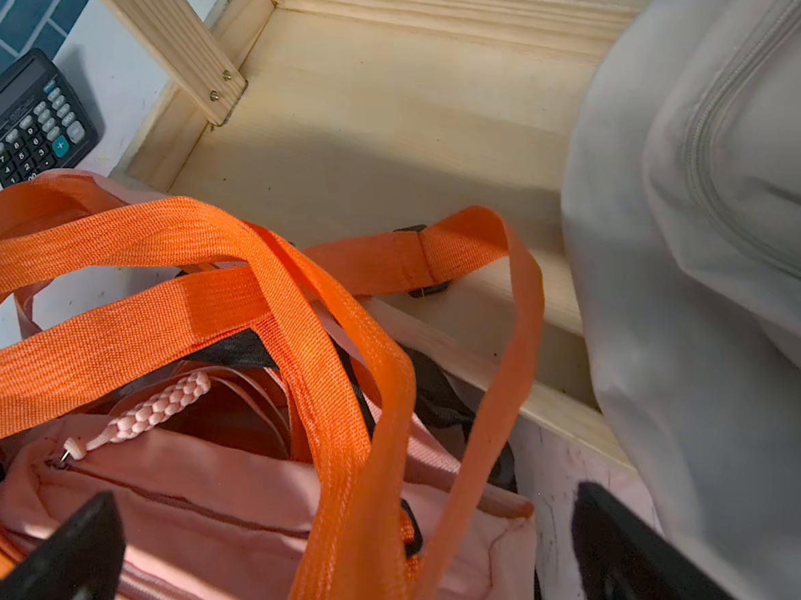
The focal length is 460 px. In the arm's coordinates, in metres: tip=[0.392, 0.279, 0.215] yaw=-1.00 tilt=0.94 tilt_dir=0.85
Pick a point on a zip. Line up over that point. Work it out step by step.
Zip: at (697, 172)
Where the gripper would land: (439, 488)
Error right in the picture ≈ 0.127 m
Error up in the picture ≈ 0.123 m
Picture right, in the arm's axes = (cos(yaw), sin(yaw)) = (cos(-1.00), sin(-1.00)) = (0.540, -0.841)
Picture up, in the arm's axes = (-sin(yaw), cos(yaw)) = (0.841, 0.540)
Move = error right × picture right + error up × picture up = 0.127 × (0.540, -0.841) + 0.123 × (0.841, 0.540) = (0.172, -0.040) m
Target = tip + move = (0.392, 0.279) + (0.172, -0.040) = (0.564, 0.239) m
Length of the move = √(0.172² + (-0.040)²) = 0.177 m
Lined up to begin with (within 0.02 m)? 0.177 ≥ 0.02, so no
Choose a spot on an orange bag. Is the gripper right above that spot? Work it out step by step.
Orange bag: at (67, 370)
Where the gripper would land: (439, 488)
Error right in the picture ≈ -0.147 m
Error up in the picture ≈ 0.042 m
Picture right, in the arm's axes = (cos(yaw), sin(yaw)) = (cos(-1.00), sin(-1.00)) = (0.540, -0.841)
Picture up, in the arm's axes = (-sin(yaw), cos(yaw)) = (0.841, 0.540)
Move = error right × picture right + error up × picture up = -0.147 × (0.540, -0.841) + 0.042 × (0.841, 0.540) = (-0.044, 0.146) m
Target = tip + move = (0.392, 0.279) + (-0.044, 0.146) = (0.348, 0.425) m
Length of the move = √((-0.044)² + 0.146²) = 0.152 m
Lined up (within 0.02 m)? 0.152 ≥ 0.02, so no
